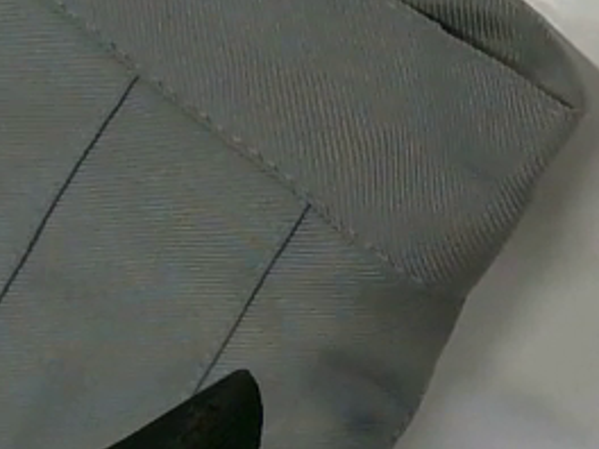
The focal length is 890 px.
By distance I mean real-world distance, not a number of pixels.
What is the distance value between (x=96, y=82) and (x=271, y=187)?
44 millimetres

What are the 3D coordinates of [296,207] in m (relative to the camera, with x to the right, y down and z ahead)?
(0.000, -0.003, 0.171)

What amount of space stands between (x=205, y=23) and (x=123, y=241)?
4.8 centimetres

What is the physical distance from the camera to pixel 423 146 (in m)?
0.157

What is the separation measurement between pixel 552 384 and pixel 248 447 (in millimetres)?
64

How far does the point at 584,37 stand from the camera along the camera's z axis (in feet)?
0.514

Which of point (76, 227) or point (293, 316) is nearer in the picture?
point (293, 316)

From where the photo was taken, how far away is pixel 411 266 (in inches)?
6.23

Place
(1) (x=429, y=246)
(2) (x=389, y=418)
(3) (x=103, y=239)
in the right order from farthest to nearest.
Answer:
(3) (x=103, y=239) > (2) (x=389, y=418) > (1) (x=429, y=246)

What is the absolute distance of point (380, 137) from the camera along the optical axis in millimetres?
161

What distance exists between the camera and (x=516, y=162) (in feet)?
0.483

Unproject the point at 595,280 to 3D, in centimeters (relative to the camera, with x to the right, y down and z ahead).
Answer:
(5.6, 1.0, 16.3)

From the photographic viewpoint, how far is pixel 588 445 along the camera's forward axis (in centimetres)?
17.0

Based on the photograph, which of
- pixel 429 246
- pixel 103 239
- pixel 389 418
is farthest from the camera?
pixel 103 239

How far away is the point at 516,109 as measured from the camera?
0.148 meters

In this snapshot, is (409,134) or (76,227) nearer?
(409,134)

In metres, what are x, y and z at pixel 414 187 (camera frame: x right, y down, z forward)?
(0.020, -0.007, 0.157)

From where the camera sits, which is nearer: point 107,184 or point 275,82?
point 275,82

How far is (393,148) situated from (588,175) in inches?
1.45

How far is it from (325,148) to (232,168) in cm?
2.3

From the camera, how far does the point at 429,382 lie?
178 mm

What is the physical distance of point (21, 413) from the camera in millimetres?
205

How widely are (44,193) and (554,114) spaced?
11.1 cm
